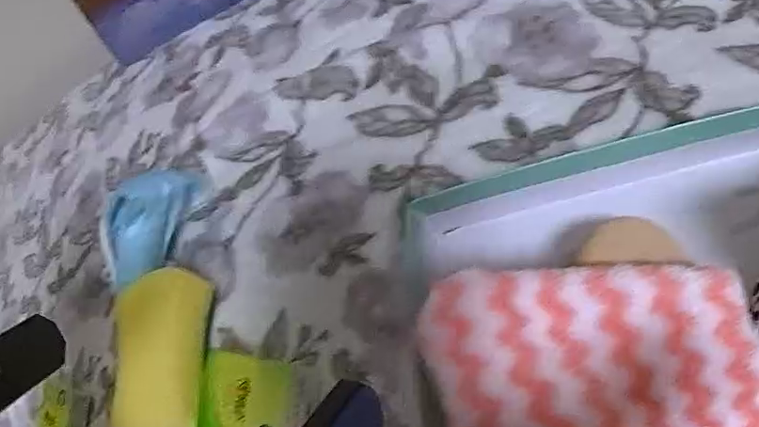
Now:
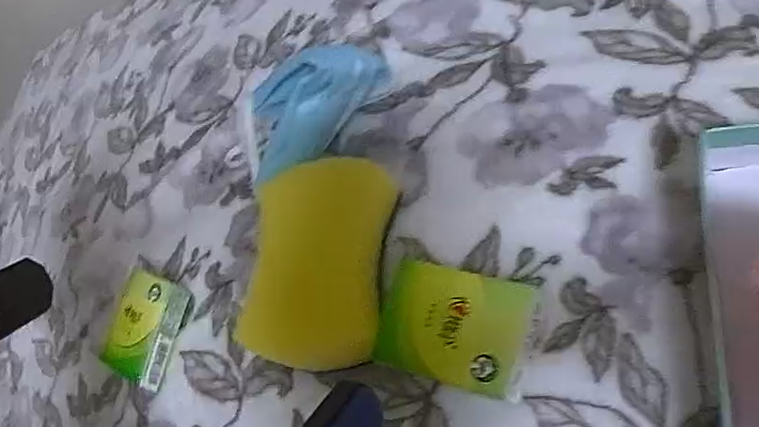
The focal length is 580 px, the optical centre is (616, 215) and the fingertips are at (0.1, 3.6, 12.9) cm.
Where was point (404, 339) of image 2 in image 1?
[216, 417]
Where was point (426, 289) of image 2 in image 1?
[223, 374]
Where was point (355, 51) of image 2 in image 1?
[165, 174]
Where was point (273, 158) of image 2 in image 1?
[120, 276]
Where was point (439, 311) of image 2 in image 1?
[231, 392]
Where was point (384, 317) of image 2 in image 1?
[206, 400]
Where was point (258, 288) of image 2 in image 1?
[117, 387]
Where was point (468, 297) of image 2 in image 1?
[250, 377]
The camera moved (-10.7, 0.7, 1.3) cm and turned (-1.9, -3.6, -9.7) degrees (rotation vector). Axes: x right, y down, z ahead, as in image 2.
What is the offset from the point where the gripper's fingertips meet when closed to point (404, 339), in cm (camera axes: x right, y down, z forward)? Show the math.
Same point in image 1: (216, 417)
Lens distortion: too large to triangulate
Estimated depth ≈ 21.7 cm
Right of the camera ≈ -8.5 cm
Down from the camera ≈ 4.9 cm
From the fingertips = (right, down, depth) − fingertips = (-8.5, 4.9, 21.7) − (0.1, 3.6, 12.9) = (-8.6, 1.3, 8.8) cm
Would the fingertips close on that exact spot? no
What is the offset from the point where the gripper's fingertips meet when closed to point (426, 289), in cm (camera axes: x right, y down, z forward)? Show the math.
Same point in image 1: (223, 374)
Lens distortion: too large to triangulate
Estimated depth ≈ 22.5 cm
Right of the camera ≈ -7.7 cm
Down from the camera ≈ 3.0 cm
From the fingertips = (right, down, depth) − fingertips = (-7.7, 3.0, 22.5) − (0.1, 3.6, 12.9) = (-7.8, -0.6, 9.6) cm
Would the fingertips close on that exact spot? no
